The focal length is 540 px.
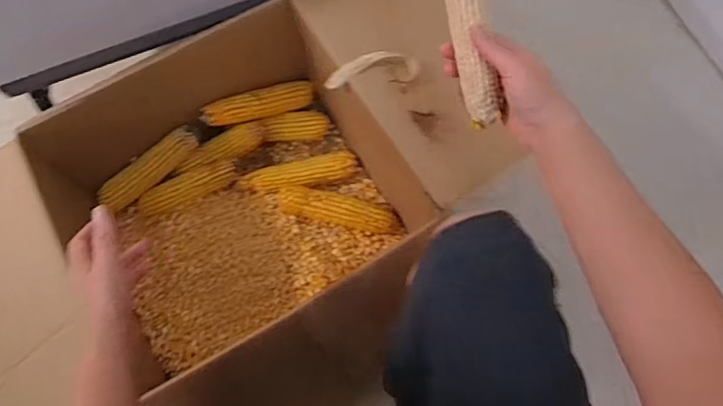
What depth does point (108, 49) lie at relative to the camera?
892 millimetres

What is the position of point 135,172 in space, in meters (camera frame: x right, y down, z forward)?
(-0.403, -0.056, 0.940)

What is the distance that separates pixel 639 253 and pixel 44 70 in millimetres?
883

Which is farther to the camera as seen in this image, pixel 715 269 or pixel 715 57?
pixel 715 269

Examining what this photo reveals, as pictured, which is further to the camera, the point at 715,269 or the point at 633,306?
the point at 715,269

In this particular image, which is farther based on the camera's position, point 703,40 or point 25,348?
point 703,40

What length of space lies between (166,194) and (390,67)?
0.461 m

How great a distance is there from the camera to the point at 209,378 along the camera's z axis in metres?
0.653

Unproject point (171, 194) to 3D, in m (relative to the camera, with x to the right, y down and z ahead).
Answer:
(-0.336, -0.015, 0.938)

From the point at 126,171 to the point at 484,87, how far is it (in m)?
0.696

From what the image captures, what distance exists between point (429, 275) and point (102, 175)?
663mm

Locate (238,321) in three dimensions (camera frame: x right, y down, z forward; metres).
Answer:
(-0.199, 0.189, 0.869)

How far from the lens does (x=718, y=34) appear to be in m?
1.102

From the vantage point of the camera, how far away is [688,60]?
119.3 cm

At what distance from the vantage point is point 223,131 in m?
0.936

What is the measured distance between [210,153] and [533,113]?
633 millimetres

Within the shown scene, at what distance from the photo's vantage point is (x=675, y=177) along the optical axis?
133.3 cm

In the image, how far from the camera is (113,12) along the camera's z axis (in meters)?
0.858

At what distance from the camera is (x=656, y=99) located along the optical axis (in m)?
1.302

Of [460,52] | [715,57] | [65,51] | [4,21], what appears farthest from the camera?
[715,57]

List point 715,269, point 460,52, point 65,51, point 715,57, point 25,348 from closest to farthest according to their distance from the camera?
point 460,52 < point 25,348 < point 65,51 < point 715,57 < point 715,269

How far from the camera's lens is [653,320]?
401 millimetres

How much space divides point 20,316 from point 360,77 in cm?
55.5
